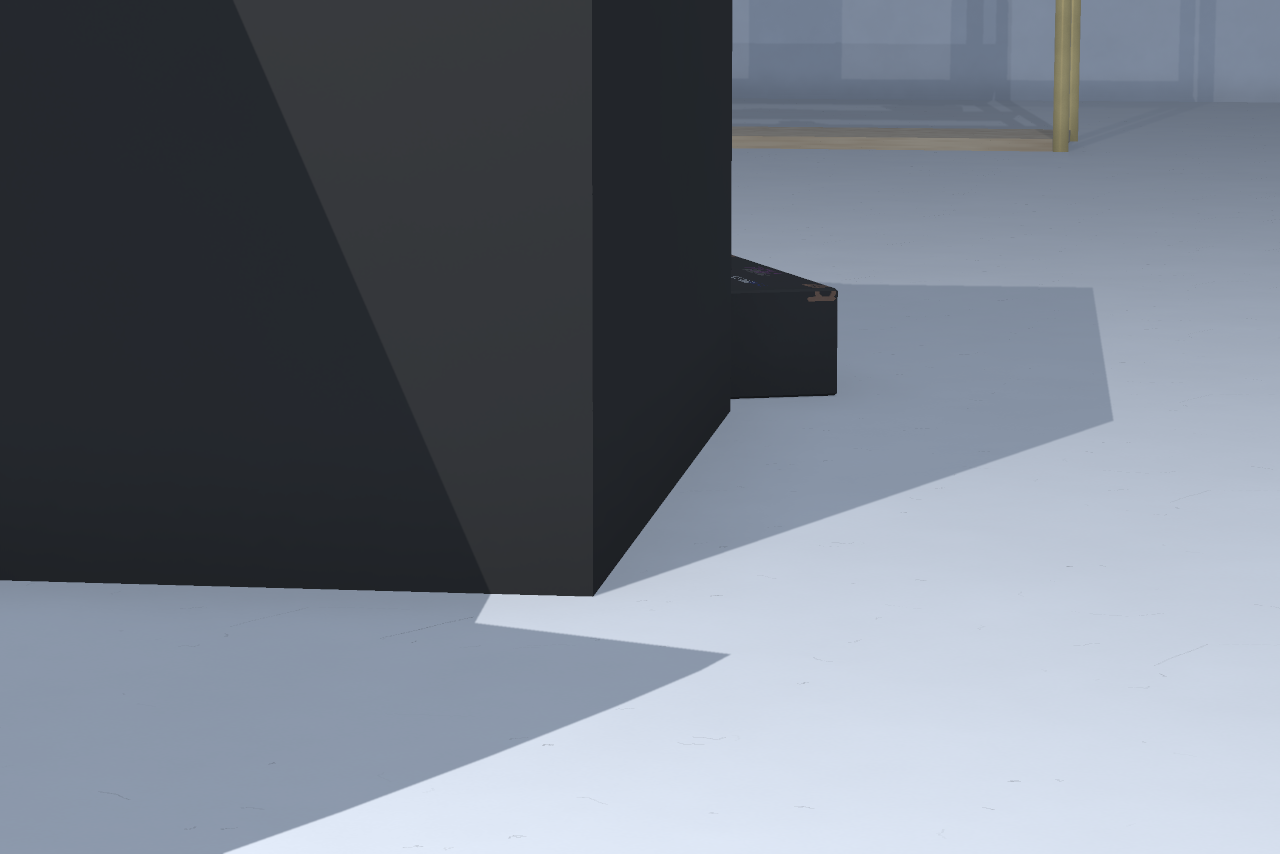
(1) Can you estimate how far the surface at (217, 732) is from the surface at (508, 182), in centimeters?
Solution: Around 16.5 centimetres
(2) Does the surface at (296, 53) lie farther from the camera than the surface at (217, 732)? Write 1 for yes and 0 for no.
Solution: 1
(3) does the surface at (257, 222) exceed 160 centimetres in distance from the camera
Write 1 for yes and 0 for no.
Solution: 0
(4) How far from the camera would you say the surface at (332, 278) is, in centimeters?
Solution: Around 67.1 centimetres
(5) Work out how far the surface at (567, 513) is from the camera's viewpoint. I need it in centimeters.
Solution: Around 67.1 centimetres
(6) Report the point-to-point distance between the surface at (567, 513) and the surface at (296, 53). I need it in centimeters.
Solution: Around 12.0 centimetres
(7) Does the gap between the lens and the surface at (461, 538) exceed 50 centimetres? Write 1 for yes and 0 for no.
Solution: 1
